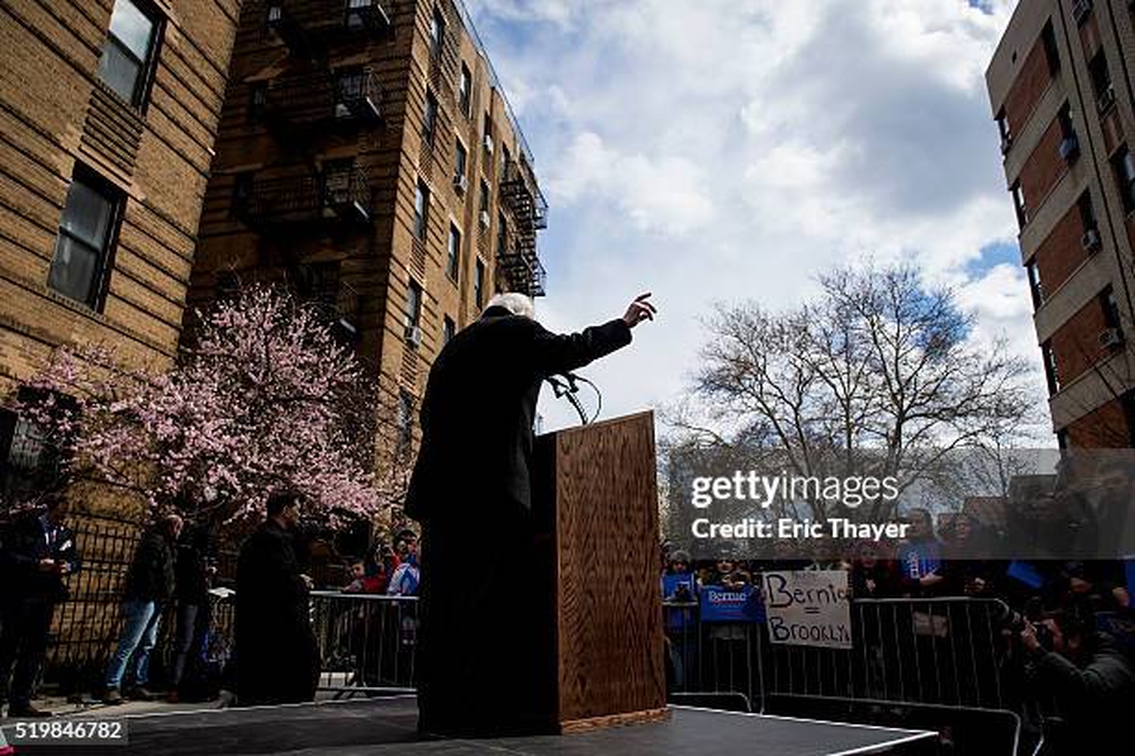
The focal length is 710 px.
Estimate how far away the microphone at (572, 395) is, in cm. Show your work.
Opposite edges: (552, 375), (595, 421)
Physical size parallel to the image plane ≈ 33.4 cm
Size in the image = √((595 − 552)² + (421 − 375)²) = 63 px
Depth = focal length × physical size ÷ size in the image = 710 × 33.4 ÷ 63 = 376.4 cm
